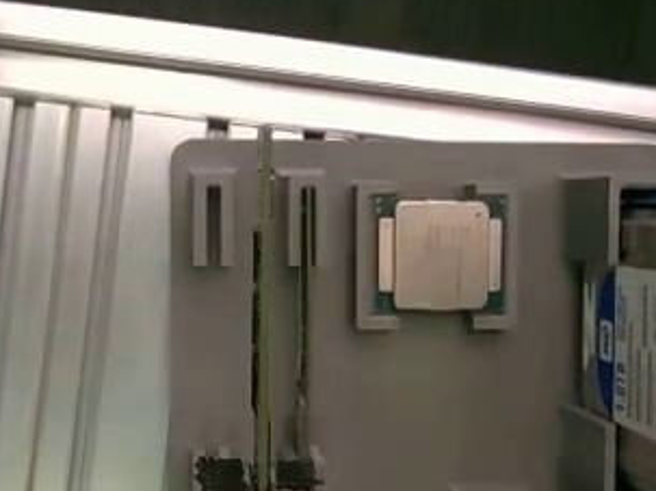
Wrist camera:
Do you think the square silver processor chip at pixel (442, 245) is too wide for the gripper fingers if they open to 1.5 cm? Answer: yes
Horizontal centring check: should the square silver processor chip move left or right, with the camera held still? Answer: left
